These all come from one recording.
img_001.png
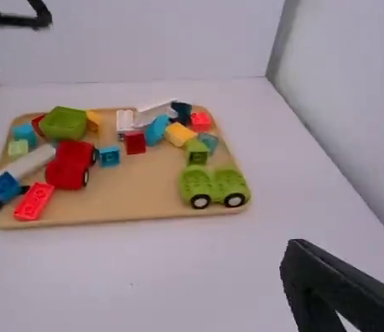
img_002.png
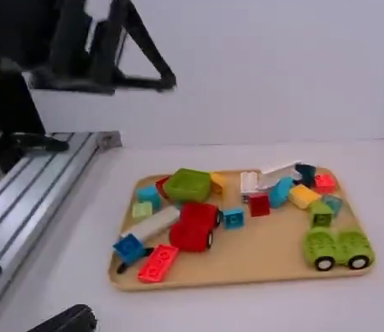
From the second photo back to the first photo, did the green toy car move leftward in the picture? yes
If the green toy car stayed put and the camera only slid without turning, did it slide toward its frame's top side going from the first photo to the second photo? yes
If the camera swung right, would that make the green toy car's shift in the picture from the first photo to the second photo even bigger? no
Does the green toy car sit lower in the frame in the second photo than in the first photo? yes
